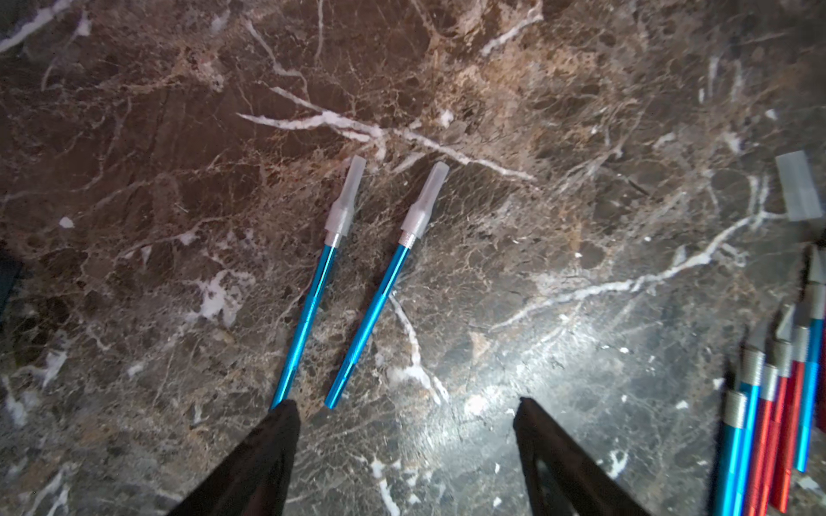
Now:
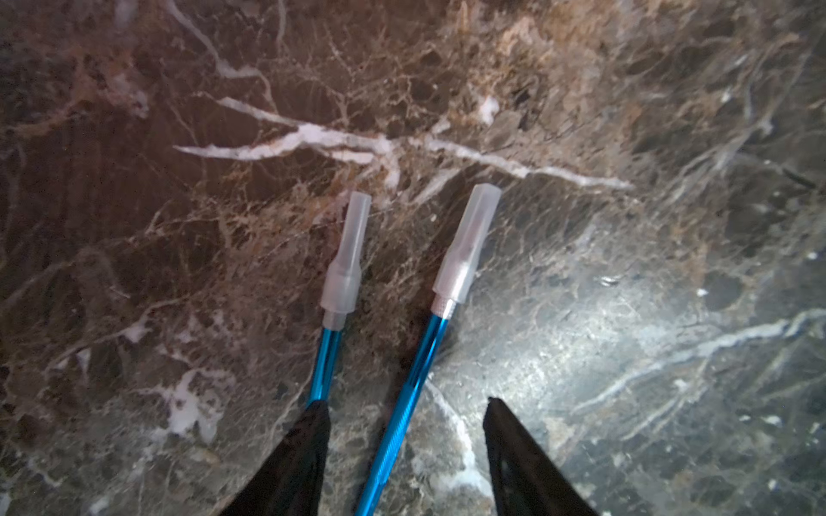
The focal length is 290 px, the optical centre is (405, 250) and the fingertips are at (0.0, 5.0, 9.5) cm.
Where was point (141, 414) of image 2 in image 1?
[181, 299]
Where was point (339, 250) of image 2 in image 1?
[341, 193]
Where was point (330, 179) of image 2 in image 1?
[339, 148]
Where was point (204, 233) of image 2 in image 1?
[248, 173]
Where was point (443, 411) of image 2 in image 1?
[400, 319]
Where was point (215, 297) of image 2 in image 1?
[249, 219]
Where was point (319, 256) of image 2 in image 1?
[326, 199]
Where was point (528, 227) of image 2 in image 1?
[467, 197]
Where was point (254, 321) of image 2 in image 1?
[275, 239]
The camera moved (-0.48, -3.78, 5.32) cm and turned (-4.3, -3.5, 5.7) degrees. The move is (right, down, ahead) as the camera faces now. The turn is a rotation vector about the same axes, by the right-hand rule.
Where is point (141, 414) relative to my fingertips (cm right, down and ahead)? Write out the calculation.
Same point in image 1: (181, 299)
Lens distortion: small
Without the rotation = (181, 299) rotated by (4.3, 3.5, -5.7) degrees = (215, 295)
Disparity in y = 295 - 414 = -119 px
Pixels from centre = 295 - 250 = 45 px
Depth = (focal length · move down - pixels from centre · move ahead) / disparity = (290 · (-3.78) - 45 · 5.32) / (-119) = (-1096.2 - 239.4) / (-119) = -1335.6 / (-119) = 11.2 cm
Right of the camera ≈ -10.2 cm
Down from the camera ≈ 5.9 cm
From the fingertips = (right, down, depth) - fingertips = (-10.2, 5.9, 11.2) - (0.0, 5.0, 9.5) = (-10.2, 0.9, 1.7) cm
Would the fingertips close on that exact spot? no
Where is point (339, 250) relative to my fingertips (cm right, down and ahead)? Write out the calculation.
Same point in image 1: (341, 193)
Lens distortion: small
Without the rotation = (341, 193) rotated by (4.3, 3.5, -5.7) degrees = (352, 177)
Disparity in y = 177 - 250 = -73 px
Pixels from centre = 177 - 250 = -73 px
Depth = (focal length · move down - pixels from centre · move ahead) / disparity = (290 · (-3.78) - (-73) · 5.32) / (-73) = (-1096.2 - (-388.36)) / (-73) = -707.84 / (-73) = 9.7 cm
Right of the camera = (x - centre x) · depth / focal length = (339 - 405) · 9.7 / 290 = -2.2 cm
Down from the camera = (y - centre y) · depth / focal length = (250 - 250) · 9.7 / 290 = 0.0 cm
From the fingertips = (right, down, depth) - fingertips = (-2.2, 0.0, 9.7) - (0.0, 5.0, 9.5) = (-2.2, -5.0, 0.2) cm
Would the fingertips close on that exact spot? no
